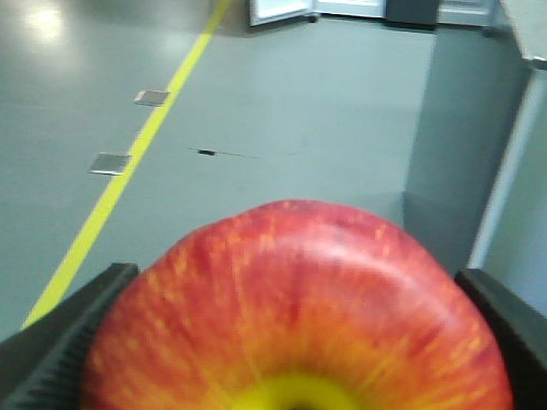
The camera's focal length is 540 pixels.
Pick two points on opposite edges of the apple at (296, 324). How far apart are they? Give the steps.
Physical size ≈ 6.4 cm
Endpoints: (101, 324), (486, 324)
Size in the image = 486 - 101 = 385 px
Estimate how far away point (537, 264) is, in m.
1.169
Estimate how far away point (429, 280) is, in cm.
9.0
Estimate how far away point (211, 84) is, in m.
2.389
